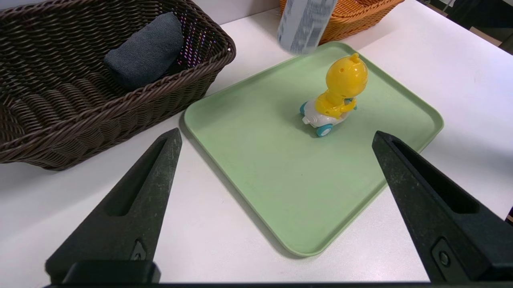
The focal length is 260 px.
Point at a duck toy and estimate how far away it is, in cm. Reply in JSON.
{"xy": [326, 110], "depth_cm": 37.1}
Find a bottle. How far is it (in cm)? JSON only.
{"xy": [307, 13], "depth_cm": 26.5}
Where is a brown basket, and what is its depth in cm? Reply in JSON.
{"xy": [56, 127], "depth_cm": 23.3}
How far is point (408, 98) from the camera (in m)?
0.481
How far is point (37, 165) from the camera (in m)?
0.287
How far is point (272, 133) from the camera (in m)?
0.390
